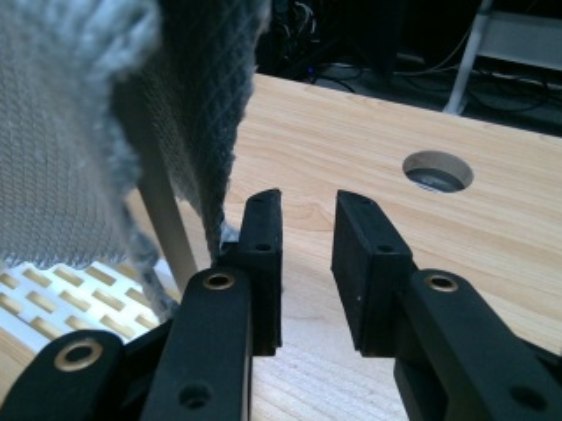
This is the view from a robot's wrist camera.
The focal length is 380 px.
More than 9 centimetres between the camera and the tray at <53, 297>?
A: Yes B: No
=> A
Estimate the camera's range to the point at <81, 278>.
A: 6 centimetres B: 21 centimetres C: 3 centimetres D: 11 centimetres
=> B
Between the point at <413, 281> and the point at <81, 278>, how far is it?
A: 19 centimetres B: 32 centimetres C: 52 centimetres D: 85 centimetres
=> A
Depth estimate for the point at <262, 148>, please.
A: 18 centimetres B: 31 centimetres
=> B
